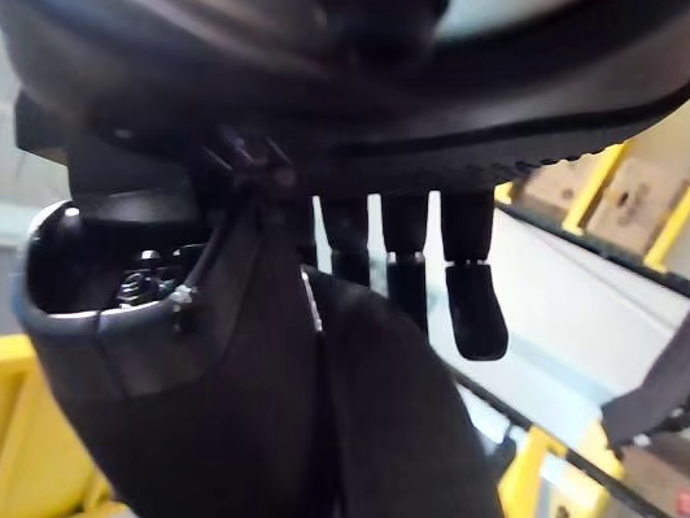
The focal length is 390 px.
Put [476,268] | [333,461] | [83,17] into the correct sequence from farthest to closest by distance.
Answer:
[476,268]
[333,461]
[83,17]

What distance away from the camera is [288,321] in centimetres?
6.9

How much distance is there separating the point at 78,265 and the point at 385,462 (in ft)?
0.20

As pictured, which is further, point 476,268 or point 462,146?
point 476,268

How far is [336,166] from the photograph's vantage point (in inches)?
2.92

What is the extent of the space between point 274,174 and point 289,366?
0.03m

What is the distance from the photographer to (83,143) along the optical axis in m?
0.06

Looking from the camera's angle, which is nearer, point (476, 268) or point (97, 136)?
point (97, 136)

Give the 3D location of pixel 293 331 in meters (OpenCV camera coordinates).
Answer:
(-0.009, 0.013, 0.070)

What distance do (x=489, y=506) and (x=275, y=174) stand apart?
0.246 feet

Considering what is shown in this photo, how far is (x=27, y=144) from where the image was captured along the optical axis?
0.07 meters

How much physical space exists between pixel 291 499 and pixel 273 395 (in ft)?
0.06

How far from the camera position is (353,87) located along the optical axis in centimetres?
6.1

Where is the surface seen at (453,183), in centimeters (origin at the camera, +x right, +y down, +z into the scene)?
(2.6, -1.8, 9.4)

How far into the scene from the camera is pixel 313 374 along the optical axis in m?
0.07

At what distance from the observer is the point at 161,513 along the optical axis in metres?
0.06

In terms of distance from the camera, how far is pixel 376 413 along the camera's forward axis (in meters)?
0.07

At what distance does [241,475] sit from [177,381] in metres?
0.02

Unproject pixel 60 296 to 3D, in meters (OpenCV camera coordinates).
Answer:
(-0.045, 0.006, 0.060)

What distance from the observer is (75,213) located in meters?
0.07

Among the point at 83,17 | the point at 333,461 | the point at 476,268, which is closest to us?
the point at 83,17

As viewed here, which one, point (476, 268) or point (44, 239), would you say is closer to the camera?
point (44, 239)
